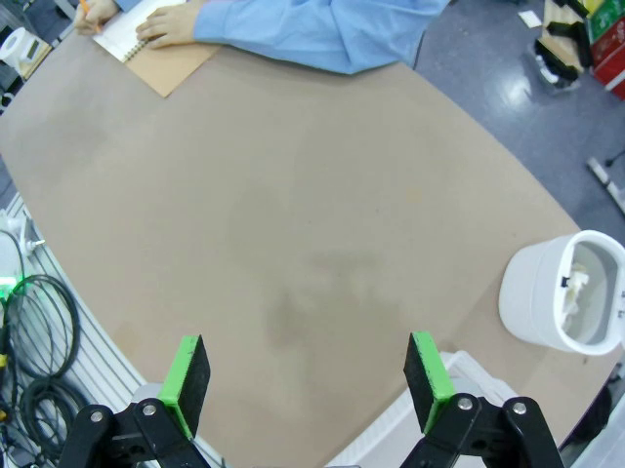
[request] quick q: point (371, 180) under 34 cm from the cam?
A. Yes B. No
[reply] B
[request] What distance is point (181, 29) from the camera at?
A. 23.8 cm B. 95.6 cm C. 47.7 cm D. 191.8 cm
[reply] C
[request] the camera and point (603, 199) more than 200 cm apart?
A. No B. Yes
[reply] A
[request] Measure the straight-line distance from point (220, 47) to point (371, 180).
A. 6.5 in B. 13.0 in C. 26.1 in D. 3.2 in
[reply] B
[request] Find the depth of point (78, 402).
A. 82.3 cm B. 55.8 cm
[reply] B
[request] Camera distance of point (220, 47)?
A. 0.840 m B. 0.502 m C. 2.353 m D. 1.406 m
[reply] B
